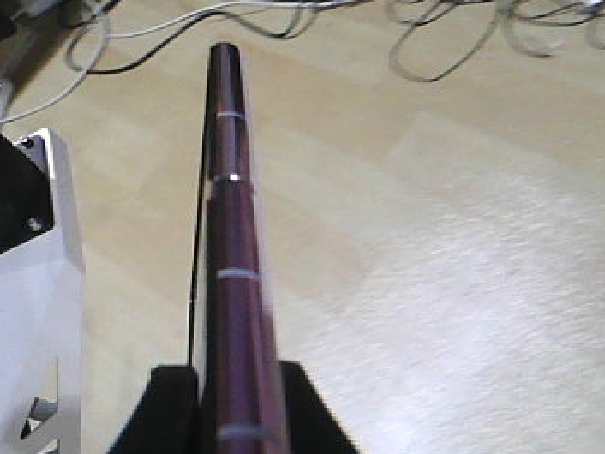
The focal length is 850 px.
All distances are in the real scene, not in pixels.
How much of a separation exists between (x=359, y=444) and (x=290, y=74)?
707mm

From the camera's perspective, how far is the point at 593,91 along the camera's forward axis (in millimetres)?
1387

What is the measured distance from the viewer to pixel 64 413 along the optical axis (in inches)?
22.71

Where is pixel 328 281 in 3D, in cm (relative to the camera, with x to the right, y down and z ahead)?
(4.0, 8.5, 133.1)

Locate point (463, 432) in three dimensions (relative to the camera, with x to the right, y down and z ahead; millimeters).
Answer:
(212, 273, 1164)

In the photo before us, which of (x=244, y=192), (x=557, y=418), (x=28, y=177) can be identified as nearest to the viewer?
(x=244, y=192)

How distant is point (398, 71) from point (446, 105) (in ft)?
0.39

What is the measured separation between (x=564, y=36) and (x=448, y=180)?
1.068 feet

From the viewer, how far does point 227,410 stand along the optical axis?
0.09 m

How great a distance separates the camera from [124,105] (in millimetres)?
1654

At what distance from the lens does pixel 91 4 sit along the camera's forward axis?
6.061 feet

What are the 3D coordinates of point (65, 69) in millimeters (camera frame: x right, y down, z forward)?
(-495, -332, 1754)

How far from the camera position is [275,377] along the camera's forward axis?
99 millimetres

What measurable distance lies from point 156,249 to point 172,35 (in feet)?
1.68

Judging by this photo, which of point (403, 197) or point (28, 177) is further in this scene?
point (403, 197)

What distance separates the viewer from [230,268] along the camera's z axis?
114 mm

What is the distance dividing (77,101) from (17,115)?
0.14m

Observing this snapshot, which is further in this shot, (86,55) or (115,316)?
(86,55)

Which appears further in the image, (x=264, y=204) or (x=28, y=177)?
(x=264, y=204)

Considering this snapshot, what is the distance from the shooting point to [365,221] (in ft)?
4.50

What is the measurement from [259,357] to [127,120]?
158.1cm

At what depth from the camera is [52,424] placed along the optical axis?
603mm

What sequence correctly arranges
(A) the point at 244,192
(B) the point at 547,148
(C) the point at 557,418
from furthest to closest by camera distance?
1. (B) the point at 547,148
2. (C) the point at 557,418
3. (A) the point at 244,192
